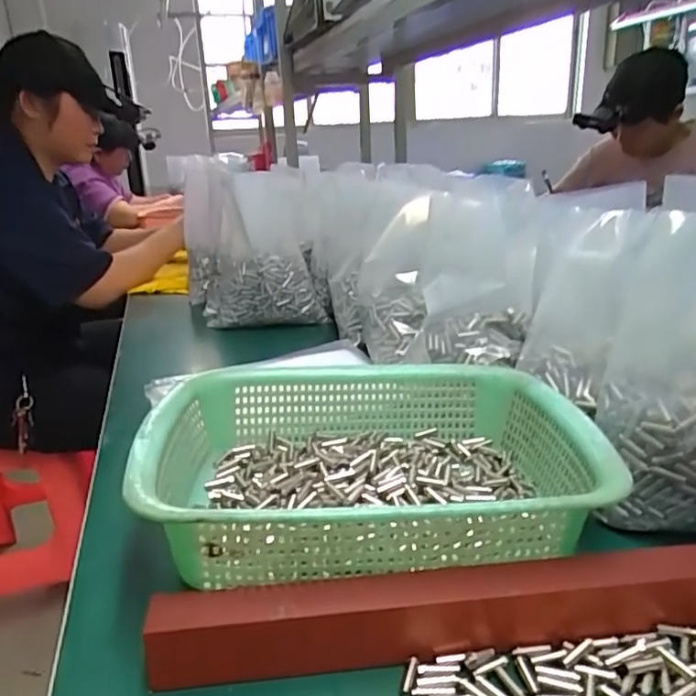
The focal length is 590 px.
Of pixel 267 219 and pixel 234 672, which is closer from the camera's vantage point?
pixel 234 672

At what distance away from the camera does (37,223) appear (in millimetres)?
1120

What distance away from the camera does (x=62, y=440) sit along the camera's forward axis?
127.5 centimetres

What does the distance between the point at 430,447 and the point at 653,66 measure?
3.727 ft

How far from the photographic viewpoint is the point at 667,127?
4.353ft

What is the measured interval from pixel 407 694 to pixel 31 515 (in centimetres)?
163.9

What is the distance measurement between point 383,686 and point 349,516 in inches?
3.32

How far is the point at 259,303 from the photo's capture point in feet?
2.898

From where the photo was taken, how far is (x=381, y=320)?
708mm

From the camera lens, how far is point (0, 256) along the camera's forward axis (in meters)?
1.167

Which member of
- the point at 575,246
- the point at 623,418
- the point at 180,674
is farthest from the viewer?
the point at 575,246

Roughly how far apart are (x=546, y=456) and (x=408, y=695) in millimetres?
214

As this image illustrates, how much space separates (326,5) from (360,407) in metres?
0.886

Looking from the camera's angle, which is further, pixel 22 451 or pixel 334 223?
pixel 22 451

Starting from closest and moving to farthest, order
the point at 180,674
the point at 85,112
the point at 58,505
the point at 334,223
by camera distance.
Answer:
the point at 180,674
the point at 334,223
the point at 85,112
the point at 58,505

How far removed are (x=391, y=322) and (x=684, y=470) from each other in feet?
1.232

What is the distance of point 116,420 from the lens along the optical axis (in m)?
0.599

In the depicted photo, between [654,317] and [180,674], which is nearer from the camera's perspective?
[180,674]

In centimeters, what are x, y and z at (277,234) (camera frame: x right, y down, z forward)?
(-12.0, -19.1, 100.0)

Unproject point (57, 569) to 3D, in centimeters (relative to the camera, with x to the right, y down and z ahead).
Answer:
(-68.1, 51.8, 138.7)

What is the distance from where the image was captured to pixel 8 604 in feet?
4.423

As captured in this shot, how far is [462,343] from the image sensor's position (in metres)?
0.567

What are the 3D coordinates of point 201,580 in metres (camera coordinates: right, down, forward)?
(-0.084, 0.132, 0.337)
